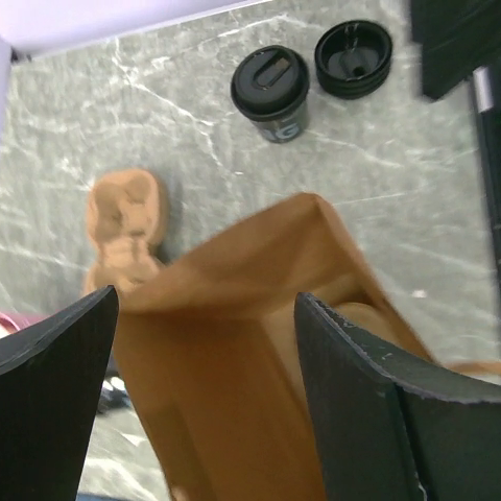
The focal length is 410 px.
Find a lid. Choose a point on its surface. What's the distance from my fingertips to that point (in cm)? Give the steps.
Where the fingertips would meet: at (204, 301), depth: about 14.9 cm
Lid: at (269, 80), depth: about 43.8 cm
Ahead = object depth - fingertip depth = 43.8 - 14.9 = 28.9 cm
Right of the fingertips: about 5.8 cm
Down from the fingertips: about -20.3 cm
Total distance = sqrt(ahead^2 + right^2 + down^2) = sqrt(28.9^2 + 5.8^2 + (-20.3)^2) = 35.8 cm
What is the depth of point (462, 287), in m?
0.43
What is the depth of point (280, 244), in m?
0.22
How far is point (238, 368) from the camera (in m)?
0.34
